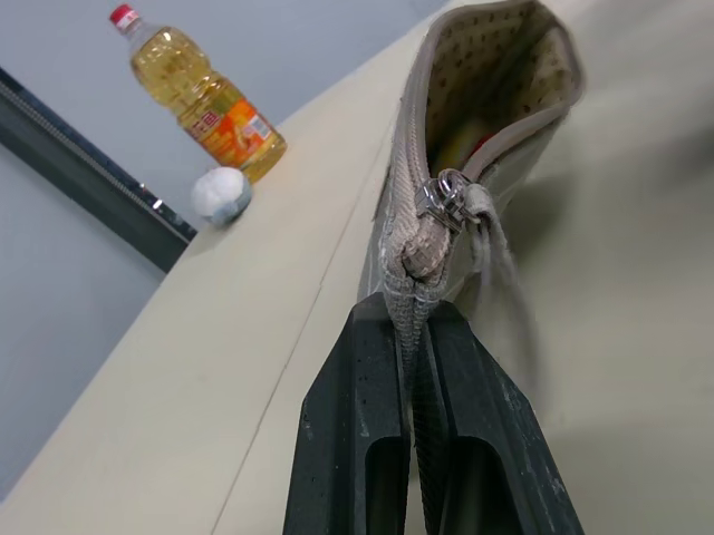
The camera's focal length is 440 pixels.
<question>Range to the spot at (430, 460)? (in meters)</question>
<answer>roughly 0.07 meters</answer>
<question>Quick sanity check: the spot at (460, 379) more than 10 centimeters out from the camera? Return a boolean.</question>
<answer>false</answer>
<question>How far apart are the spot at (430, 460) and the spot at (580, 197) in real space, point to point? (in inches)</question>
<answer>roughly 6 inches</answer>
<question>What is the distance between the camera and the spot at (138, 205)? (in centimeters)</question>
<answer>roughly 85 centimeters</answer>
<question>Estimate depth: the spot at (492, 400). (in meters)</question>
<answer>roughly 0.06 meters</answer>
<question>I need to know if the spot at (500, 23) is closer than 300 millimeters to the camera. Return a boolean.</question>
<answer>true</answer>
